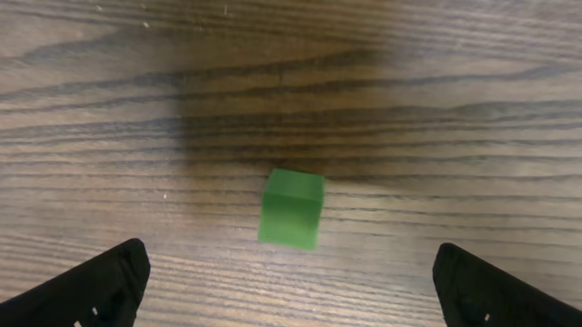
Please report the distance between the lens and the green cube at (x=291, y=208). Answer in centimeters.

Around 12 centimeters

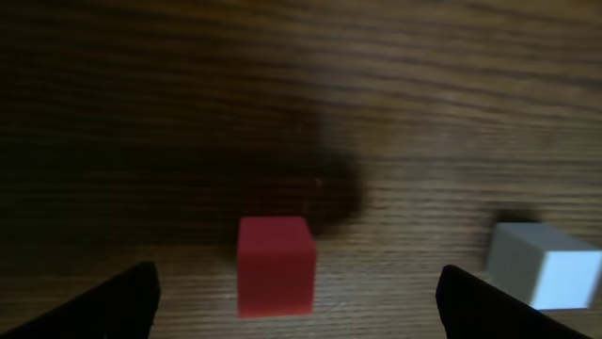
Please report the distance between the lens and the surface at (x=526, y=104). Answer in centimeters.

Around 13 centimeters

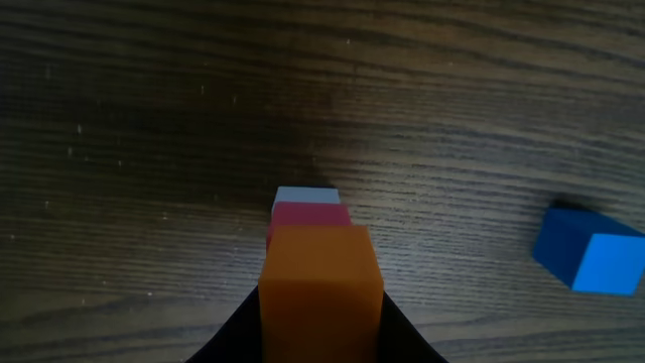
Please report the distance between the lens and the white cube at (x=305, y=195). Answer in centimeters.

Around 13 centimeters

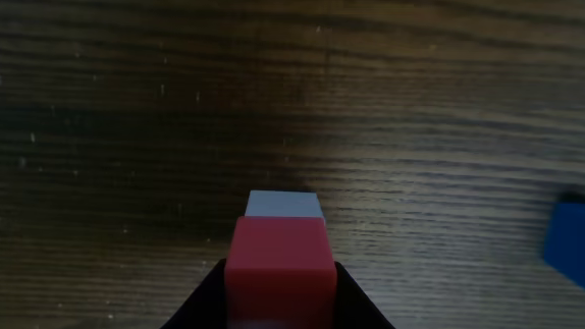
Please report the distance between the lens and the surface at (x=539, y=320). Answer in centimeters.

Around 15 centimeters

